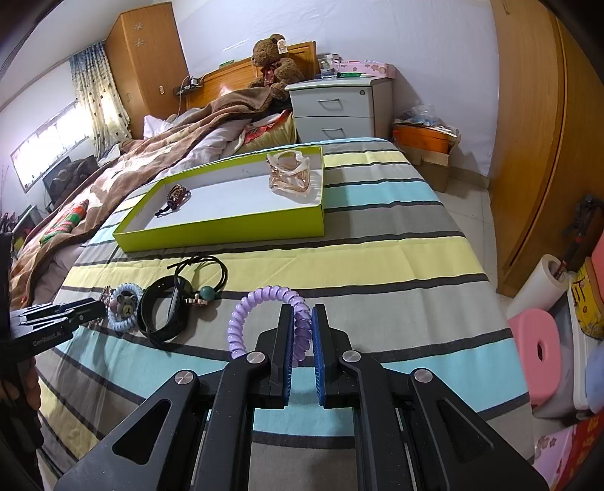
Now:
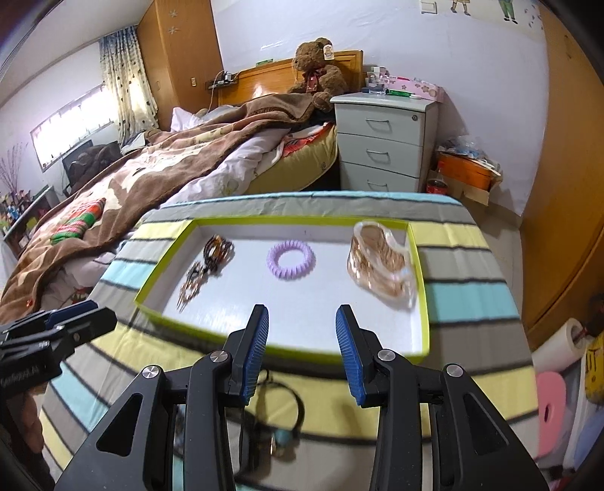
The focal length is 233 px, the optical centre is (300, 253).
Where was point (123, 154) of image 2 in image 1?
[100, 166]
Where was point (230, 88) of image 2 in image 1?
[197, 92]
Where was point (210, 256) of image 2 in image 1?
[172, 200]
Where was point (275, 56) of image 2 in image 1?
[236, 57]
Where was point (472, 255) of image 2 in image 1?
[388, 166]
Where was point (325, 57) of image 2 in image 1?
[280, 51]
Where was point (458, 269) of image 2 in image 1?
[372, 175]
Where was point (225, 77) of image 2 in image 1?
[191, 82]
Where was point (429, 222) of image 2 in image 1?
[350, 153]
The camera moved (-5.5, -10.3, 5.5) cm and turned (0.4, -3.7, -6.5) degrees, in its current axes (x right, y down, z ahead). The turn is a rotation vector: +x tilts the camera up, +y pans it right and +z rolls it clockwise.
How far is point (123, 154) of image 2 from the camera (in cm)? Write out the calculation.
In image 1: (100, 166)
Lens distortion: too large to triangulate
Depth ≈ 170.8 cm
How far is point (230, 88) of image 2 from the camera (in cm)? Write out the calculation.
In image 1: (197, 92)
Lens distortion: too large to triangulate
Depth ≈ 160.6 cm
